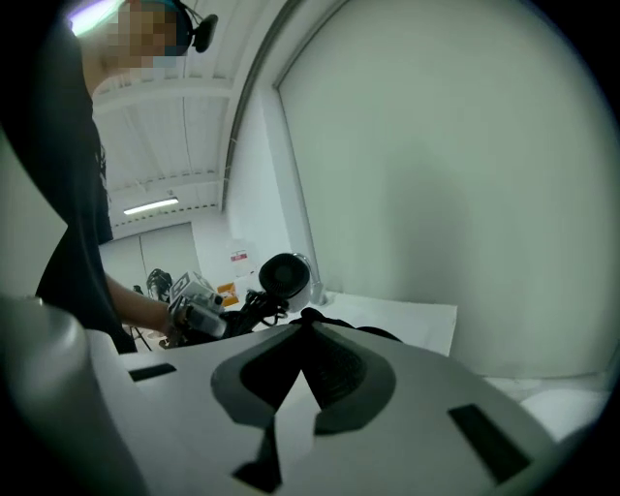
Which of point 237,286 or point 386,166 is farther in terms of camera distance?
point 237,286

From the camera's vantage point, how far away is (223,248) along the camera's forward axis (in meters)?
3.735

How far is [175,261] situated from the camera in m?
3.189

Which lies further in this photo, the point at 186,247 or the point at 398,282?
the point at 186,247

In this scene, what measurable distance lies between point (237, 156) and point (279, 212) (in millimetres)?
1438

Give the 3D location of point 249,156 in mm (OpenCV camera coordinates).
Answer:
(-581, -877, 1198)

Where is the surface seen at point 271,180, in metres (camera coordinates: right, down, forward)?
(-0.254, -0.445, 0.890)

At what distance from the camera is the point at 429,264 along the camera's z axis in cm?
41.2

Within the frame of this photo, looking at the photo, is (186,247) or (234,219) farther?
(186,247)

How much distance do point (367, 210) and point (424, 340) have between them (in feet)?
1.594

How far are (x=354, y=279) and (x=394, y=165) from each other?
0.528 m

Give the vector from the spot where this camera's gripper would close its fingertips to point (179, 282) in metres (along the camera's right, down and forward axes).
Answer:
(-0.248, 0.013, 0.119)

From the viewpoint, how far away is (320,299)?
595 mm

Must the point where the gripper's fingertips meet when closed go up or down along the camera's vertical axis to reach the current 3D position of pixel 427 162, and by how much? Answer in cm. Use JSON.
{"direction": "up", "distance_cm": 32.2}

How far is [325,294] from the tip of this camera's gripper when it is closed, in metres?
0.537

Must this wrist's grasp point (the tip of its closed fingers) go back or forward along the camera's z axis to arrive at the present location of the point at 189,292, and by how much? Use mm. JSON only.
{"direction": "forward", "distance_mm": 106}

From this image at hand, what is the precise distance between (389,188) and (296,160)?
2.231 ft

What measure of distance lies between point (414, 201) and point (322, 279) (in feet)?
2.215

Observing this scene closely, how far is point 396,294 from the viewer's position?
1.734 feet

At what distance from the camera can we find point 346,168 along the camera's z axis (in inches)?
23.78

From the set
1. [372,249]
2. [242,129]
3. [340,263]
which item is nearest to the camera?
[372,249]

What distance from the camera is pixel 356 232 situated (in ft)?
2.101

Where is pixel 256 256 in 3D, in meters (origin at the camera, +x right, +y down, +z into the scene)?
(-0.619, 0.086, 1.606)

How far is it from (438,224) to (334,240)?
0.478 meters

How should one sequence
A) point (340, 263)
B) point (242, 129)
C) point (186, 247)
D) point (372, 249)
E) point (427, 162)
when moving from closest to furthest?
point (427, 162) < point (372, 249) < point (340, 263) < point (242, 129) < point (186, 247)

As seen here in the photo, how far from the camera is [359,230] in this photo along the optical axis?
0.621 m

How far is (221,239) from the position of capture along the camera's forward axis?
373.0cm
